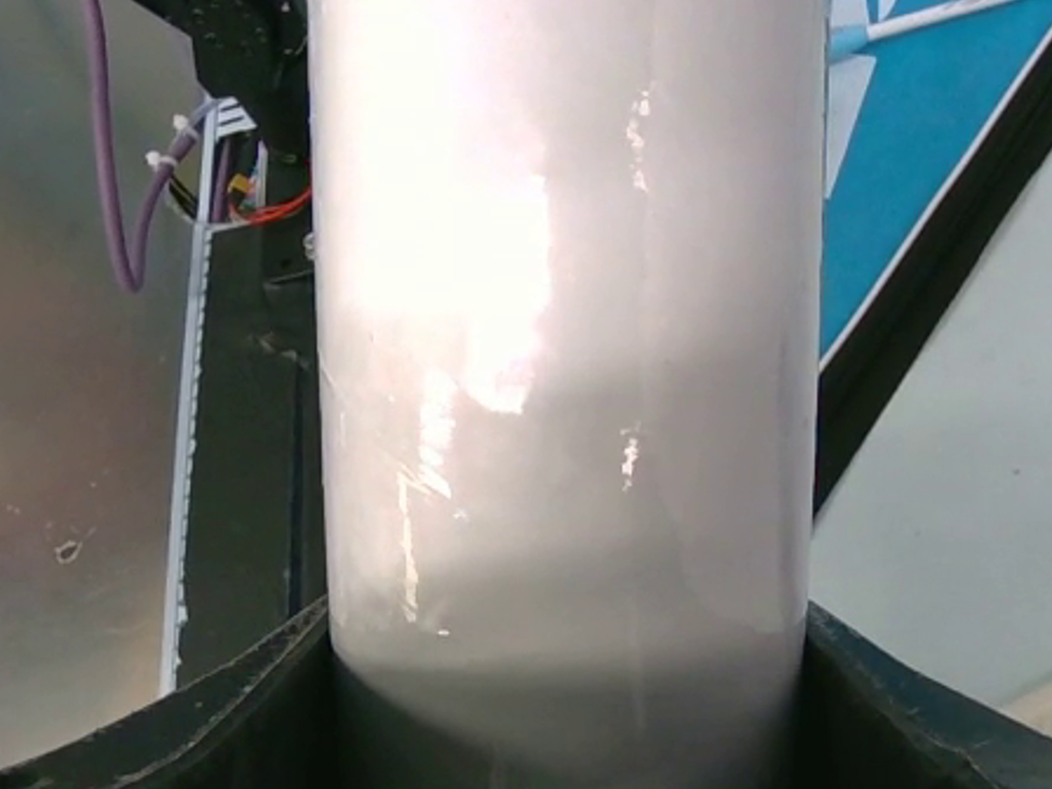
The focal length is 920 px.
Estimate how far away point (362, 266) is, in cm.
9.8
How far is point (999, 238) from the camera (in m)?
0.398
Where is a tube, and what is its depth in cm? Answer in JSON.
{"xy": [569, 137], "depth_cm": 8.8}
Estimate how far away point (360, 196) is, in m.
0.097
